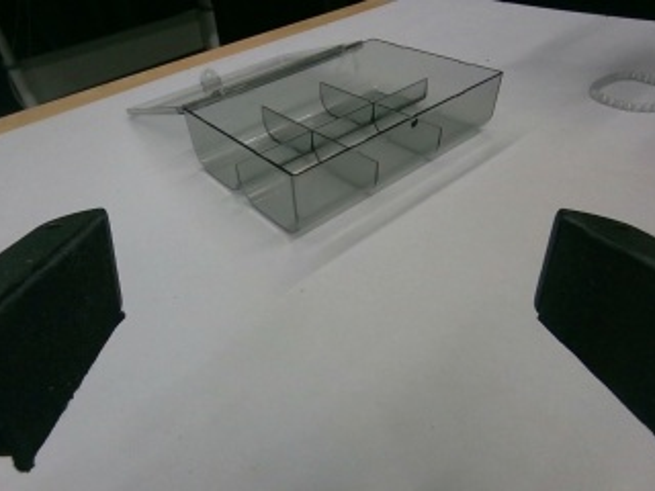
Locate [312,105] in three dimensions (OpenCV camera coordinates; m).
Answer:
(-0.014, -0.117, 0.370)

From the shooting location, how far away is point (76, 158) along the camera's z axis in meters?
0.348

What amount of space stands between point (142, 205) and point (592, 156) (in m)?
0.306

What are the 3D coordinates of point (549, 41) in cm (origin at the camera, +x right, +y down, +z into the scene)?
(23.5, -21.7, 48.9)

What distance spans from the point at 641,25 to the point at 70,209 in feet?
1.977

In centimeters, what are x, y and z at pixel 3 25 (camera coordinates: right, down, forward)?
(-107.8, -73.2, 138.9)

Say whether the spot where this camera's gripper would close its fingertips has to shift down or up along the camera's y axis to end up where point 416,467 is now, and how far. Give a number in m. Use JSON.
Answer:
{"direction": "down", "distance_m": 0.077}

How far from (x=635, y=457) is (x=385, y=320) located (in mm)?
102

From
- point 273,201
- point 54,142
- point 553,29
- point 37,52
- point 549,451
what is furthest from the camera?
point 37,52

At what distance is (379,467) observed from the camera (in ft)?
0.529

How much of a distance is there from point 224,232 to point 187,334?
0.077 metres

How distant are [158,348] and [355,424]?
0.097 m

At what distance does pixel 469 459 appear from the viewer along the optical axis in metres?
0.163

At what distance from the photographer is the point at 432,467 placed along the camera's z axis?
0.528ft

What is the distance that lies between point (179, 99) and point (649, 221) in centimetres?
38.2

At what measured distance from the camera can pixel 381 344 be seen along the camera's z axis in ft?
0.663

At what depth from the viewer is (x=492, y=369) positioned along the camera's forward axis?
191 millimetres

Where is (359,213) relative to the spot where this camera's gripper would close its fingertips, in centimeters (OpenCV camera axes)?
(1.7, -2.2, 16.3)

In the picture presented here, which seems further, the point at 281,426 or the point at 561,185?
the point at 561,185

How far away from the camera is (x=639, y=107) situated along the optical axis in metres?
0.359

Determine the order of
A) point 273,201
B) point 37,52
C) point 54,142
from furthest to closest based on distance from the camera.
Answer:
point 37,52 > point 54,142 > point 273,201

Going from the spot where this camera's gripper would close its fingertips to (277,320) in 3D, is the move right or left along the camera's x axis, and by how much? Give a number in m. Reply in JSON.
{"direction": "left", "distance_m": 0.026}

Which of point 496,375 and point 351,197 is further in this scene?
point 351,197

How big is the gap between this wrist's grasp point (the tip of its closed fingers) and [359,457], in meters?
0.093

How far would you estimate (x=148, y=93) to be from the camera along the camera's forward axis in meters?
0.442

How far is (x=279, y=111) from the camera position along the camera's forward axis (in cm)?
35.2

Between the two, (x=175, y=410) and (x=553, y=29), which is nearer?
(x=175, y=410)
